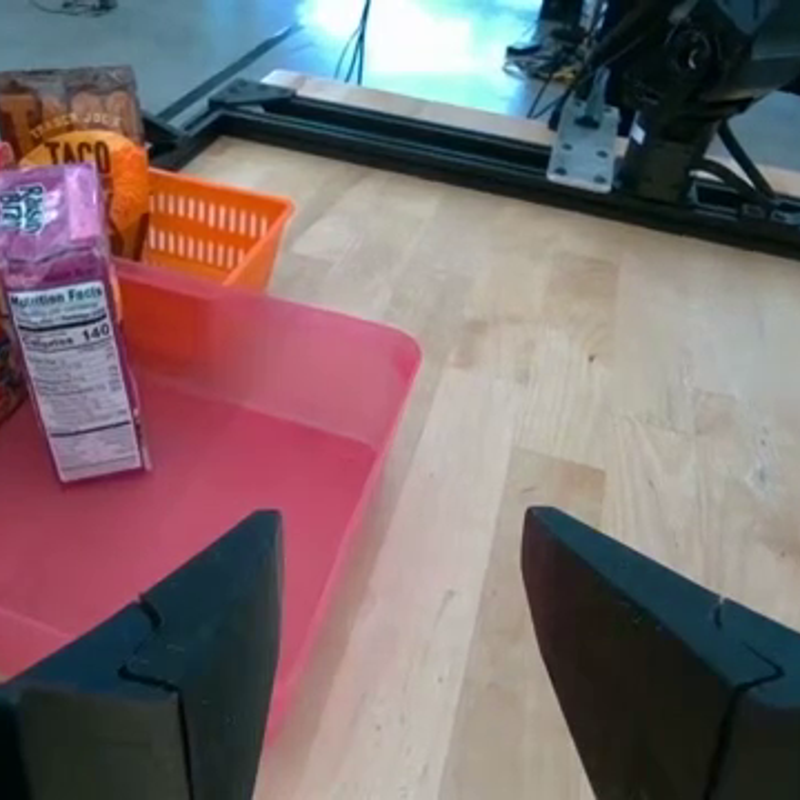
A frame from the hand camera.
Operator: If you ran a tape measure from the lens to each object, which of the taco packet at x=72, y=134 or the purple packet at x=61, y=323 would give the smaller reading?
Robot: the purple packet
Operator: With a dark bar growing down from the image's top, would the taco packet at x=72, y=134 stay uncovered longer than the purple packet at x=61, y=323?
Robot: no
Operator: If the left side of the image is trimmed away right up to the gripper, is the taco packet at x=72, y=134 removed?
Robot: yes
